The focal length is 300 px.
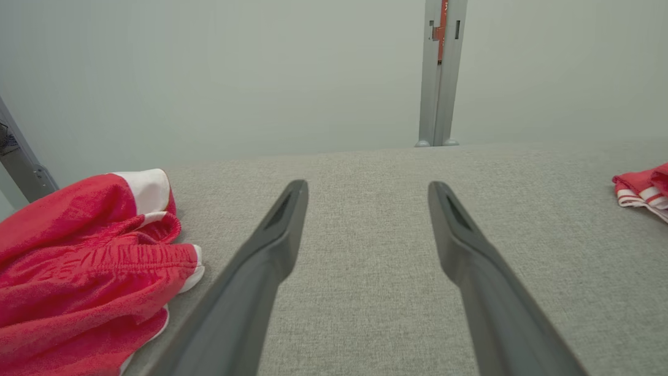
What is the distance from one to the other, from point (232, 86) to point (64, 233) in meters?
0.497

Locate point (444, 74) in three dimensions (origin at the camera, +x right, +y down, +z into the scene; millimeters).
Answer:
(238, -244, 613)

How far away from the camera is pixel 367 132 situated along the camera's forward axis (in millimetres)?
697

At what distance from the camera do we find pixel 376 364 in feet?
0.565

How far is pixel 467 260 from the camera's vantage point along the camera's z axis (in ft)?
0.248

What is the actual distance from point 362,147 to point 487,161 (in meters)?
0.393

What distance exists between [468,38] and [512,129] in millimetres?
245

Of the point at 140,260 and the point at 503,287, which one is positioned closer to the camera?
the point at 503,287

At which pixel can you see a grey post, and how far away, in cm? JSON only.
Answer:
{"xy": [449, 76], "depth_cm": 61.4}

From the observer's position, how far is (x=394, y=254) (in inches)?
9.21

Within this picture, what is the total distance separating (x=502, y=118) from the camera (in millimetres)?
656

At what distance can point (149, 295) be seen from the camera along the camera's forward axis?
177mm

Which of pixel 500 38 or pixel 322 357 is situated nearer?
pixel 322 357

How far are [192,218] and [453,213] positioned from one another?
0.282 metres

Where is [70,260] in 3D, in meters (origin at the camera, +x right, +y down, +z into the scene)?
(-0.175, 0.049, 0.206)

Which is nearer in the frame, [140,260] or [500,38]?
[140,260]

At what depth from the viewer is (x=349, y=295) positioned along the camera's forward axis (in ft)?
0.689

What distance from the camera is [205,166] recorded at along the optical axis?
16.26 inches
